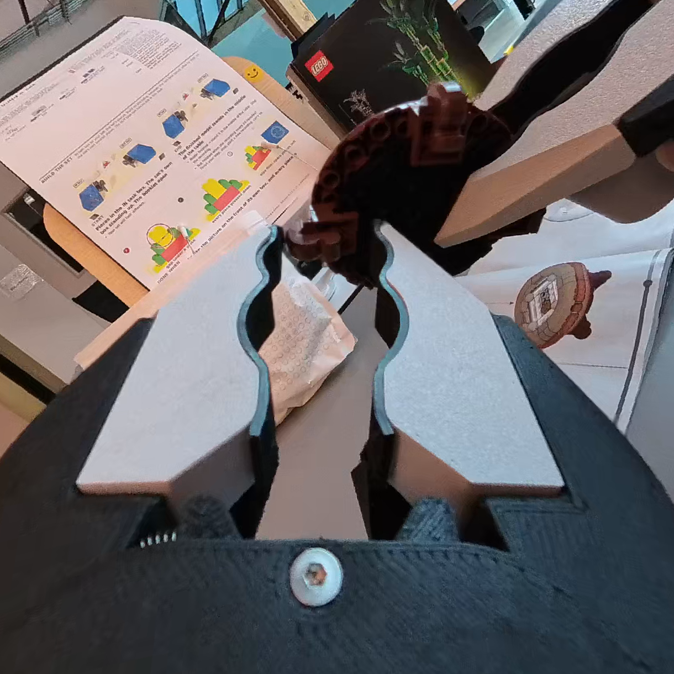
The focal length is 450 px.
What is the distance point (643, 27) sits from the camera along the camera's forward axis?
10.9 cm

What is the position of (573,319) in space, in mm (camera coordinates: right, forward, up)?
(155, 297, 14)

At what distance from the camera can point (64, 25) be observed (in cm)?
365.1

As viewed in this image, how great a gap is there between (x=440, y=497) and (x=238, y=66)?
633 mm

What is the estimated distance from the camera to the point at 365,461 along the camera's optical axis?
0.358 metres

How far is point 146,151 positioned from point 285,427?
366 millimetres

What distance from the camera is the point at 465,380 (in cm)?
8.2

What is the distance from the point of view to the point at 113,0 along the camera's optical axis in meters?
3.824

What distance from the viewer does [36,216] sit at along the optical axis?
3.784 meters

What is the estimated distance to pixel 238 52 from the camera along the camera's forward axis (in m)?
3.942

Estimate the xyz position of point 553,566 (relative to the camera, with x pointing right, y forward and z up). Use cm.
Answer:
(2.6, 6.0, -2.7)

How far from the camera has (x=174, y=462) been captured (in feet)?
0.229

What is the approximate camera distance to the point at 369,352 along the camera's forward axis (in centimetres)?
46.6

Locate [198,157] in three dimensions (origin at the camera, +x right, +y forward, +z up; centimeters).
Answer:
(-17.4, 52.3, 22.5)
